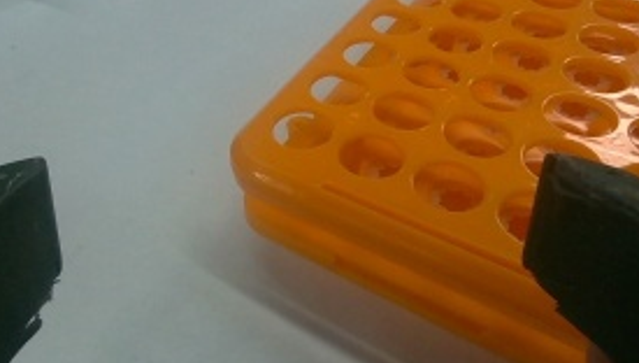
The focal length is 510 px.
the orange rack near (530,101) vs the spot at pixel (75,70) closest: The orange rack near (530,101).
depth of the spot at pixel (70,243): 18.0 centimeters.
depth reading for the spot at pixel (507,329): 13.4 centimeters.
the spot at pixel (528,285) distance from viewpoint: 11.9 centimeters.
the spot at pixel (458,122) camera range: 15.5 centimeters.
